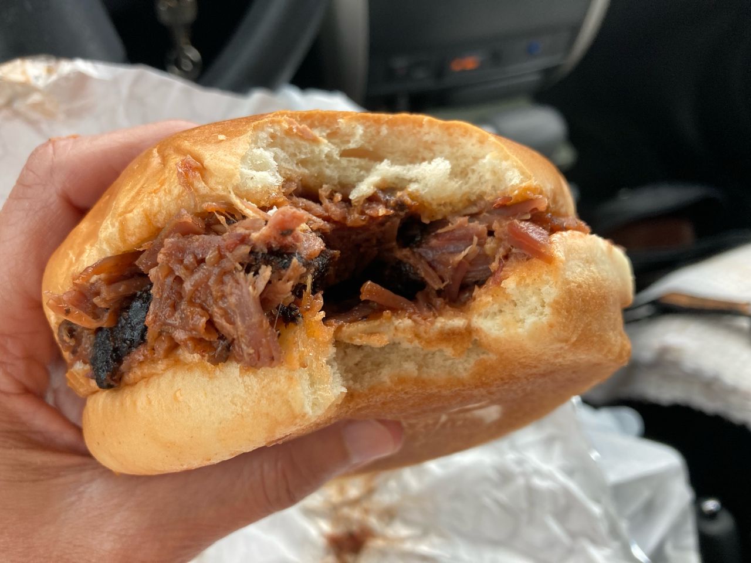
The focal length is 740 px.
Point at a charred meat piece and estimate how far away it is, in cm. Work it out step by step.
Position in the image: (119, 341)
Edge pixels: (96, 383), (148, 290)
Span in the image = √((148 − 96)² + (383 − 290)²) = 107 px
Actual span ≈ 2.0 cm
Distance = focal length × actual span / span in the image = 740 × 2.0 / 107 = 13.8 cm
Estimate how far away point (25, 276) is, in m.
0.17
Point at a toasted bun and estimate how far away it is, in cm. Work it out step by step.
Position in the image: (372, 354)
Edge pixels: (47, 309), (629, 287)
Span in the image = √((629 − 47)² + (309 − 287)²) = 582 px
Actual span ≈ 11.0 cm
Distance = focal length × actual span / span in the image = 740 × 11.0 / 582 = 14.0 cm
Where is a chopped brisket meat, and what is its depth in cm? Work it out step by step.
Position in the image: (287, 276)
Edge pixels: (58, 314), (577, 220)
Span in the image = √((577 − 58)² + (314 − 220)²) = 527 px
Actual span ≈ 9.8 cm
Distance = focal length × actual span / span in the image = 740 × 9.8 / 527 = 13.8 cm
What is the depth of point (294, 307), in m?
0.13
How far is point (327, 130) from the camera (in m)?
0.14
